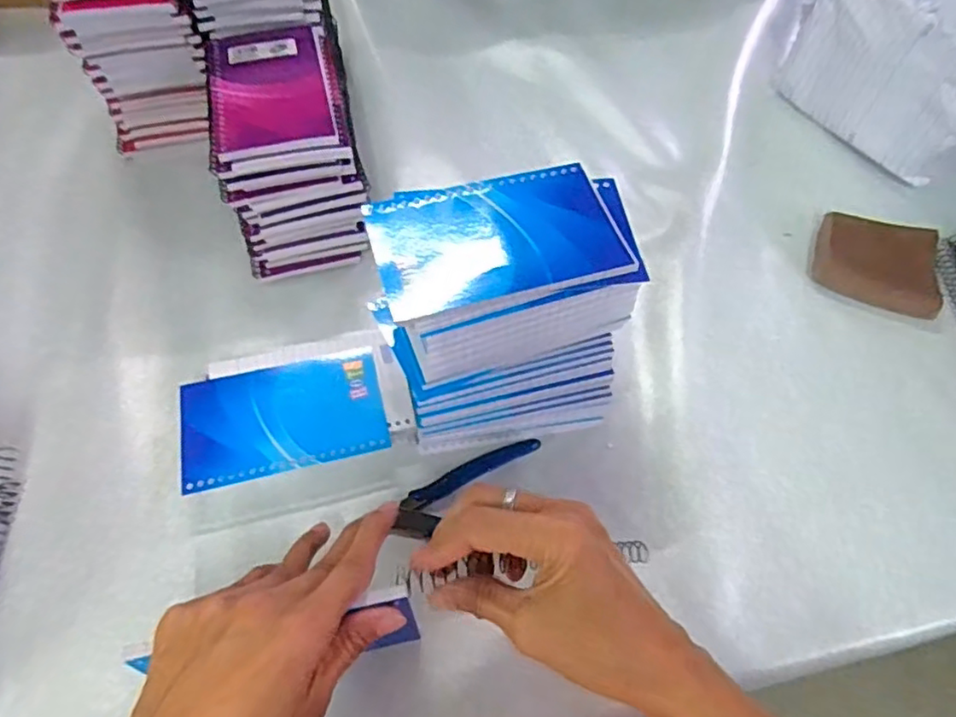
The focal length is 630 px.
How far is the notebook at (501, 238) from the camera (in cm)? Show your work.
Endpoints: (381, 304), (629, 243)
True span ≈ 13.9 cm
Apparent span = √((629 - 381)² + (304 - 243)²) = 255 px
Distance = focal length × true span / apparent span = 630 × 13.9 / 255 = 34.3 cm
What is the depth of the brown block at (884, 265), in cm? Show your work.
Endpoints: (807, 266), (941, 290)
True span ≈ 10.7 cm
Apparent span = √((941 - 807)² + (290 - 266)²) = 136 px
Distance = focal length × true span / apparent span = 630 × 10.7 / 136 = 49.6 cm
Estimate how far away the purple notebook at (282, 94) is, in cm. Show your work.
Endpoints: (208, 90), (341, 90)
True span ≈ 9.7 cm
Apparent span = 341 - 208 = 133 px
Distance = focal length × true span / apparent span = 630 × 9.7 / 133 = 45.9 cm
